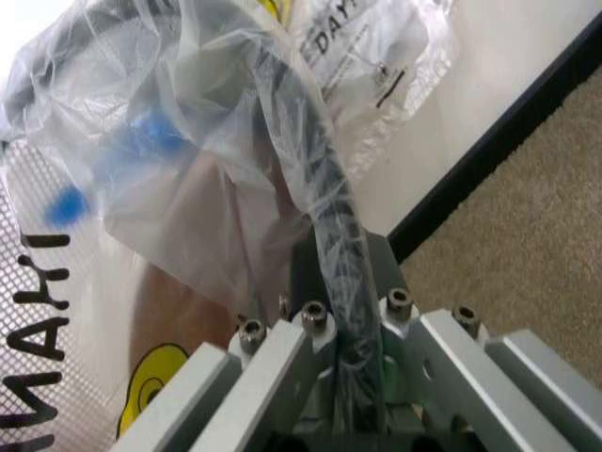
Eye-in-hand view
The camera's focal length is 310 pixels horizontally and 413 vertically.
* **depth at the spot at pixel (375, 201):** 440 mm.
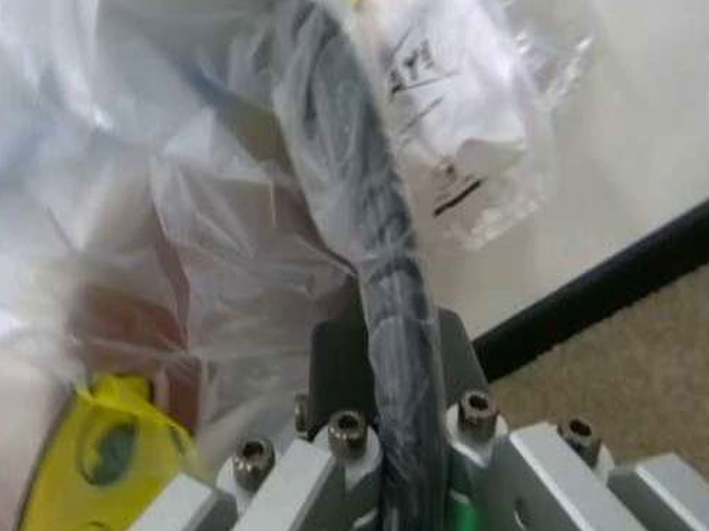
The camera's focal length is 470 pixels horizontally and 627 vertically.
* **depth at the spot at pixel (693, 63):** 361 mm.
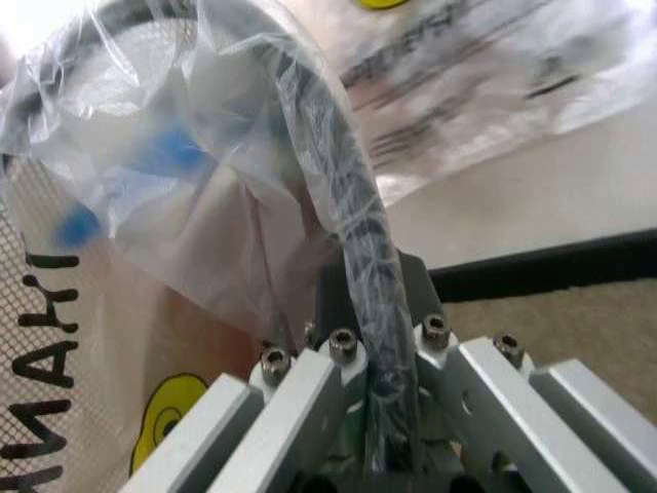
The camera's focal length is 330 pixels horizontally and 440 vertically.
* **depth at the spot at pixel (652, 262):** 352 mm.
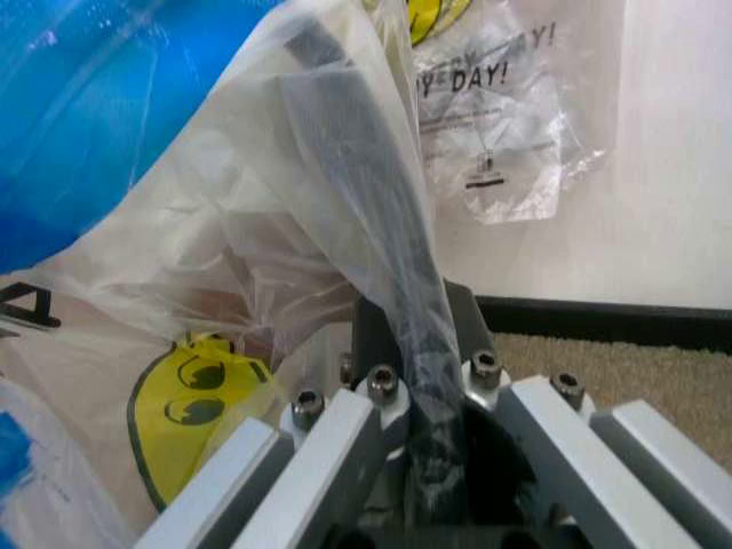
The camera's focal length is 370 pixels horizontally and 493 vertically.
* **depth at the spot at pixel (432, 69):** 344 mm.
